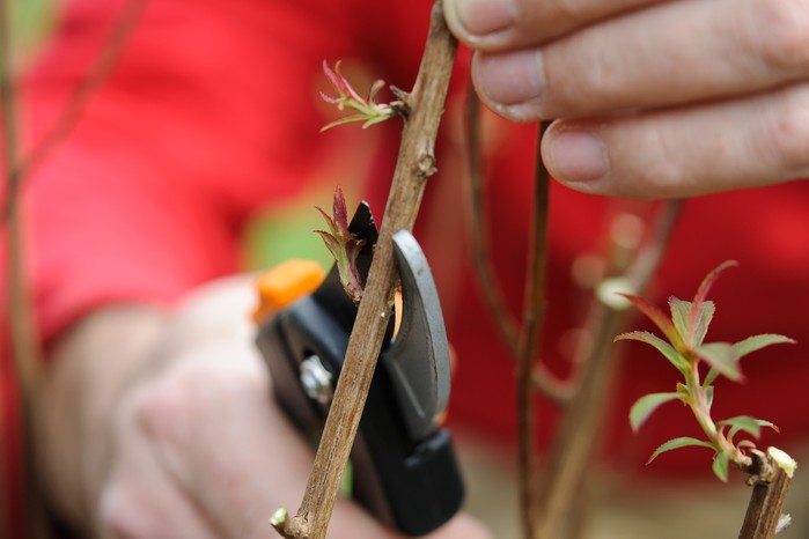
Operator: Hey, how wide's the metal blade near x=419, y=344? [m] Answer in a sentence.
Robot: The true width of the metal blade near x=419, y=344 is 0.014 meters.
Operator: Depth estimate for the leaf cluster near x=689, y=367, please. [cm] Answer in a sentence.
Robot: In camera coordinates, the leaf cluster near x=689, y=367 has a depth of 24.7 centimeters.
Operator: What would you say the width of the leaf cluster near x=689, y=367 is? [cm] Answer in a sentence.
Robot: From the image, the width of the leaf cluster near x=689, y=367 is estimated at 3.7 centimeters.
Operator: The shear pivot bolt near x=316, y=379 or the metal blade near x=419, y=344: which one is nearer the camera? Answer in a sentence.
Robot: Comparing the shear pivot bolt near x=316, y=379 with the metal blade near x=419, y=344, the nearer to the camera is the metal blade.
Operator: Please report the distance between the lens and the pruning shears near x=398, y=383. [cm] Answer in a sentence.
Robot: From the lens, the pruning shears near x=398, y=383 is about 29.1 centimeters away.
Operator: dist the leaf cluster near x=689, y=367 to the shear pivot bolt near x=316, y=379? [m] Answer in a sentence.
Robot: The direct distance between the leaf cluster near x=689, y=367 and the shear pivot bolt near x=316, y=379 works out to 0.106 meters.
